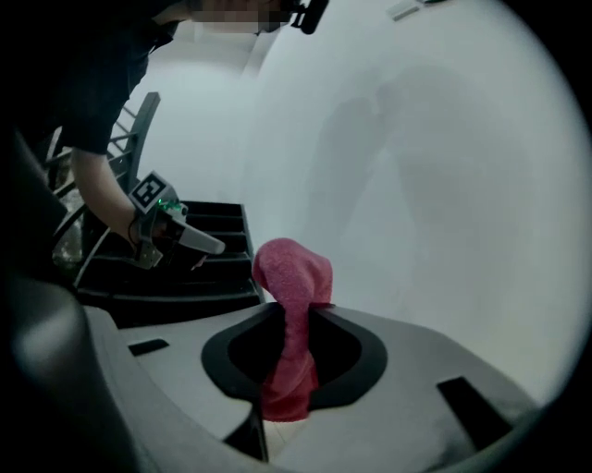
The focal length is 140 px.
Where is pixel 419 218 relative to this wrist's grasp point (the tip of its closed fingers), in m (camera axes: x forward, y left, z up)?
(0.068, -0.195, 0.073)

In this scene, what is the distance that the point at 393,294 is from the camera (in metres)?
0.202

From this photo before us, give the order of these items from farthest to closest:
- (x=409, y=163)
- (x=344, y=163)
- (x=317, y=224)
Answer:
1. (x=317, y=224)
2. (x=344, y=163)
3. (x=409, y=163)

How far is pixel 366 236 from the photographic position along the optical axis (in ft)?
0.851

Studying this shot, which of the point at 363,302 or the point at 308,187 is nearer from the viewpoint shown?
the point at 363,302

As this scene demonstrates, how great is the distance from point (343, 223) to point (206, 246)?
0.928 ft

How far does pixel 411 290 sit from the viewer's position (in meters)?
0.177

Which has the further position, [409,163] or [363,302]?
[363,302]

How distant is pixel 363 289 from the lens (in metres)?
0.257

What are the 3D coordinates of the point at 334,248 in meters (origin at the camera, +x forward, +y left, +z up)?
(0.337, -0.093, -0.041)

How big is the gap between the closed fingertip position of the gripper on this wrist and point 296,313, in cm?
1.6

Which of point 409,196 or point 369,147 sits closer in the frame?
point 409,196

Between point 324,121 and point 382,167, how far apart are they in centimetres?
27.4

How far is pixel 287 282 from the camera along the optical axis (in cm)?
9.9

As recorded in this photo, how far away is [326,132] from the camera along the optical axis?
0.362 m

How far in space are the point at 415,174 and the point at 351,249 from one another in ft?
0.621

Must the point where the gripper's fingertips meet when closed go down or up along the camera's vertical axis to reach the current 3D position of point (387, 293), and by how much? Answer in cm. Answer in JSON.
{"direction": "down", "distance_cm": 5.8}

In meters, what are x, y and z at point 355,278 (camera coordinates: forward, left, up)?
(0.276, -0.125, -0.100)

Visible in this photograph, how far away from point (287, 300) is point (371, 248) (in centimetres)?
21.5

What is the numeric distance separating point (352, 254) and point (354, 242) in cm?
2.6

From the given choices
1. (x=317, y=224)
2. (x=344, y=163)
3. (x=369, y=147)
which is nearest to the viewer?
(x=369, y=147)

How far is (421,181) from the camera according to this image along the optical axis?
169mm

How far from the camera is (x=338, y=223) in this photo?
0.328 meters

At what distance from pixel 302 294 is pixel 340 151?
0.349m

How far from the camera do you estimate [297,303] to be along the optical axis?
95 mm

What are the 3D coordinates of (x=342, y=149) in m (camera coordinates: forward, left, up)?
(0.312, -0.115, 0.206)
